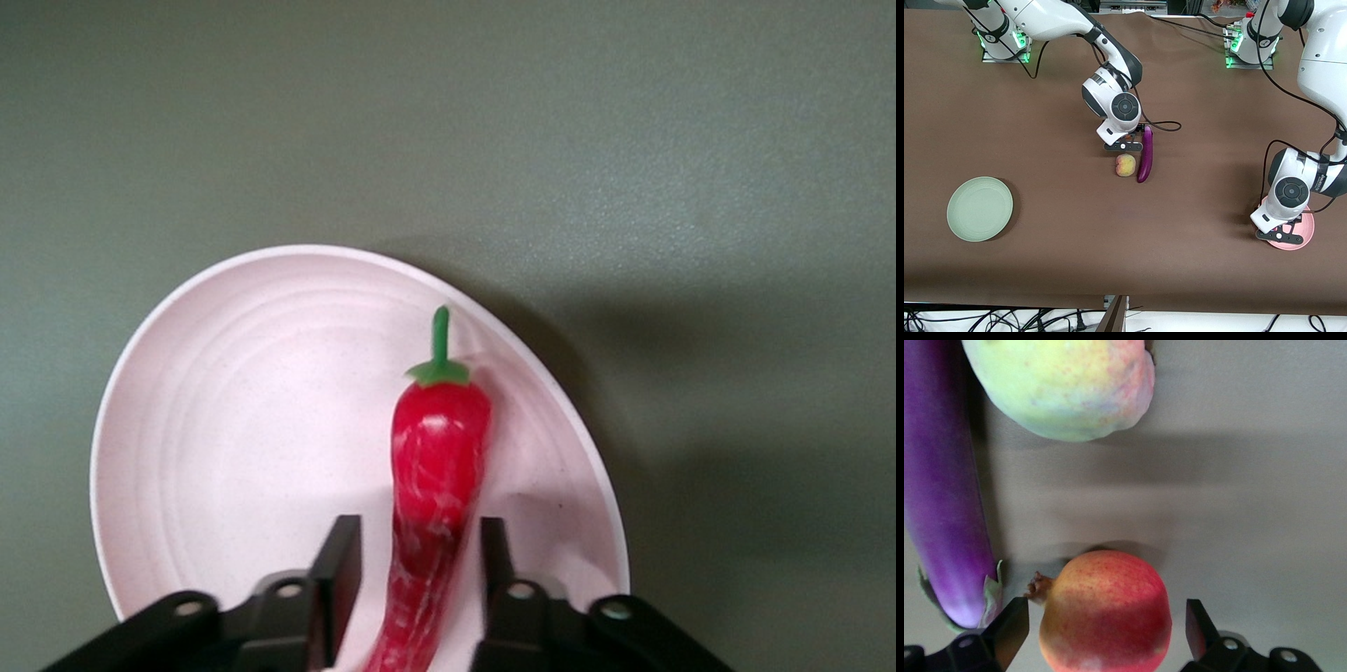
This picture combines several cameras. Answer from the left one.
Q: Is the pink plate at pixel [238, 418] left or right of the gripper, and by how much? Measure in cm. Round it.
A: 7 to the left
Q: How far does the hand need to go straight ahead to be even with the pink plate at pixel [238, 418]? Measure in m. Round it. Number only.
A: 0.04
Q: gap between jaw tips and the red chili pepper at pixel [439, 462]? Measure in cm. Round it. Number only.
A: 3
